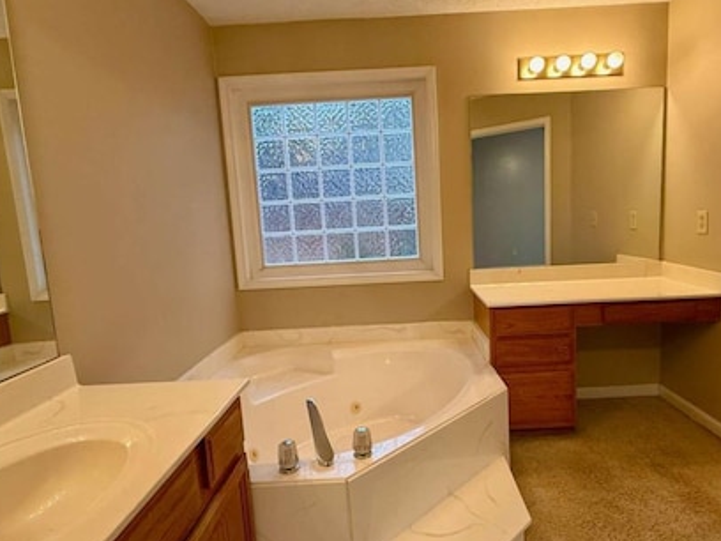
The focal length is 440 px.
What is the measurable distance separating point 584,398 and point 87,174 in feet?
9.30

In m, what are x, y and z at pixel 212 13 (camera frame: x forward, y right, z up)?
(2.42, -0.77, 1.37)

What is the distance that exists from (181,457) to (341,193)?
6.58 feet

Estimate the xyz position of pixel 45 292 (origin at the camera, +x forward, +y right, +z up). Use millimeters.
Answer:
(1301, -861, -61)

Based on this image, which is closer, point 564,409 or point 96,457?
point 96,457

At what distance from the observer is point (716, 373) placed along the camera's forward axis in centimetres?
215

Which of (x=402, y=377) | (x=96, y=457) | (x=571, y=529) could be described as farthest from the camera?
(x=402, y=377)

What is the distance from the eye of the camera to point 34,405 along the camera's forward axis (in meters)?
1.27

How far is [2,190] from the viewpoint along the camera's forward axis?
1.20 m

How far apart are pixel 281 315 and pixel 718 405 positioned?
2475mm

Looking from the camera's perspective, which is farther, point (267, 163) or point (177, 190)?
point (267, 163)

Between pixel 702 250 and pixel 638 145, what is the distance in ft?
2.33

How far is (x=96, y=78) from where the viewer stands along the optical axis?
1556mm

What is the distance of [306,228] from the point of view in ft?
9.23

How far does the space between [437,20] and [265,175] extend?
1357mm

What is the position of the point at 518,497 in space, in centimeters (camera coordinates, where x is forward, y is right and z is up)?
(163, 61, -87)

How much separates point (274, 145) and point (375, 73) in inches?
29.4

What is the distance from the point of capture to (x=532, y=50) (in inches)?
96.9

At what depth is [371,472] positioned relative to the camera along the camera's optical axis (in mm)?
1446

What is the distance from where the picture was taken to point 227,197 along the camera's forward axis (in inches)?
107

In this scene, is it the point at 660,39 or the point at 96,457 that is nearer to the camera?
the point at 96,457

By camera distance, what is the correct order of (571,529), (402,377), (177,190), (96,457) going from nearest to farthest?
(96,457) < (571,529) < (177,190) < (402,377)

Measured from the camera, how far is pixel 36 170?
1295 millimetres
